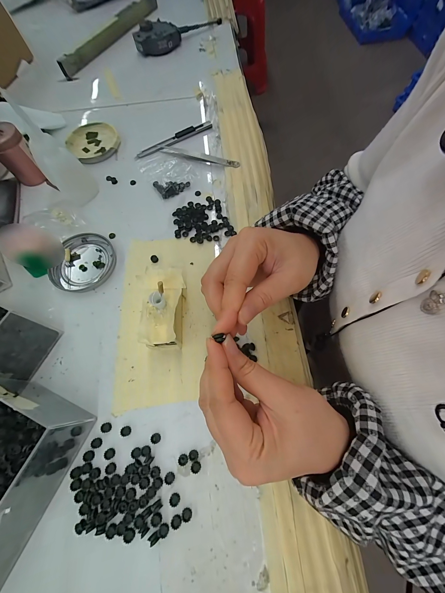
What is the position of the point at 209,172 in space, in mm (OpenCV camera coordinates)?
(-19, -179, 343)

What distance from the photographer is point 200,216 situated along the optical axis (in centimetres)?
31.1

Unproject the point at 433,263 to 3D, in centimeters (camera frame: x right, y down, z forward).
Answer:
(13.4, -2.1, 15.1)

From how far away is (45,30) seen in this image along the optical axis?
0.565 meters

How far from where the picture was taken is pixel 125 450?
0.223 meters

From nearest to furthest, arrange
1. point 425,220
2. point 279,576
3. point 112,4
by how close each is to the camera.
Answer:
point 425,220 → point 279,576 → point 112,4

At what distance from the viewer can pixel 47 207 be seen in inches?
12.75

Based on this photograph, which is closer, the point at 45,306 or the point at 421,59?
the point at 45,306

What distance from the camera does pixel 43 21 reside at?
0.555 meters

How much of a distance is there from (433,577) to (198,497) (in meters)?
0.178

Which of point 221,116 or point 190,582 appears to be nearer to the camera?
point 190,582

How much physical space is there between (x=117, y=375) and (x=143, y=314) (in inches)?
2.85

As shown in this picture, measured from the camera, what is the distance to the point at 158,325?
9.23 inches

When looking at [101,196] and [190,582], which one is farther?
[101,196]

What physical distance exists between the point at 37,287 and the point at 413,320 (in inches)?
15.04

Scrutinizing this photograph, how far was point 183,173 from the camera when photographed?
335mm

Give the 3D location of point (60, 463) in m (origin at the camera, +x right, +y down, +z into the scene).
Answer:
(-0.149, 0.153, 0.219)

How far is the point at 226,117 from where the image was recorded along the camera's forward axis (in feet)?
1.255

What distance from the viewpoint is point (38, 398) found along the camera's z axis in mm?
242

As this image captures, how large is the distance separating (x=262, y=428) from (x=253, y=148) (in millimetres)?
365

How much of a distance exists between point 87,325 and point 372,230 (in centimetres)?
30.2

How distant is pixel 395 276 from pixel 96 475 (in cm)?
30.1

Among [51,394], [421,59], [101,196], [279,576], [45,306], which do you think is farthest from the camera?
[421,59]
